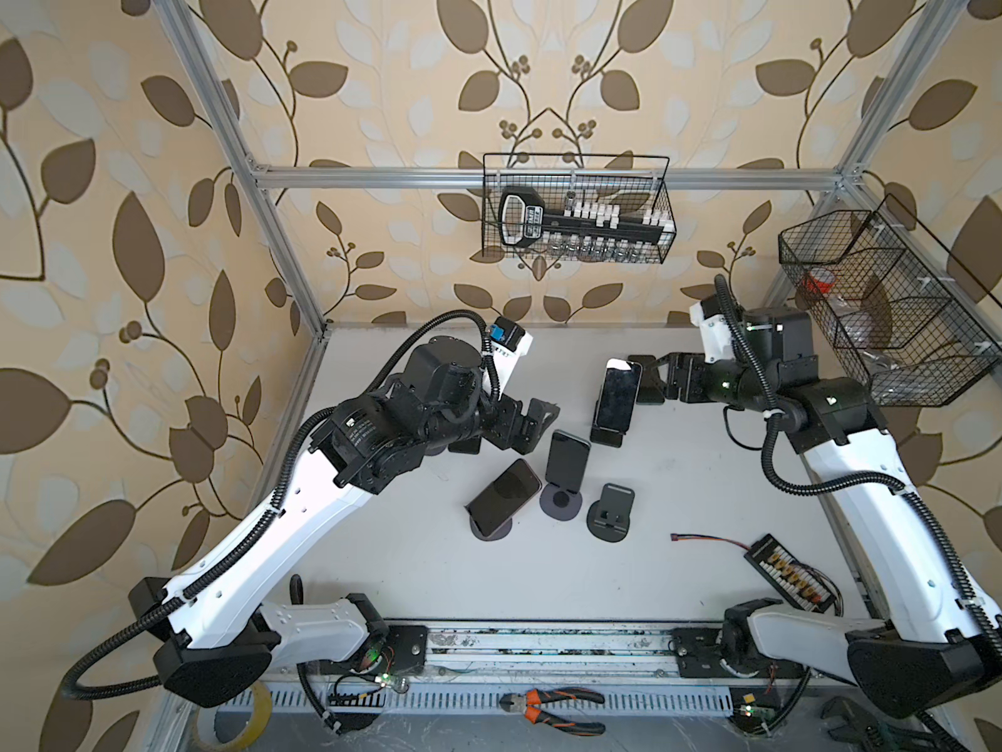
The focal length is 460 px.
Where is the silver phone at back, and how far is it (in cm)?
(615, 412), 95.4 cm
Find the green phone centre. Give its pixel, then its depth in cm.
(570, 454), 79.7 cm
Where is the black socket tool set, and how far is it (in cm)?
(525, 220), 86.3 cm
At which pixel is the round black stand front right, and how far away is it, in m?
(602, 519), 0.845 m
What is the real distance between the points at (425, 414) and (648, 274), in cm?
85.9
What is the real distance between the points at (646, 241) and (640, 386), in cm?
29.4
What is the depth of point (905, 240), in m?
0.781
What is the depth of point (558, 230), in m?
0.871
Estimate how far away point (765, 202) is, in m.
0.994
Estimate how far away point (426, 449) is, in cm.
44.9
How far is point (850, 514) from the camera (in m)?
0.451
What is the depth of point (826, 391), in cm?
47.0
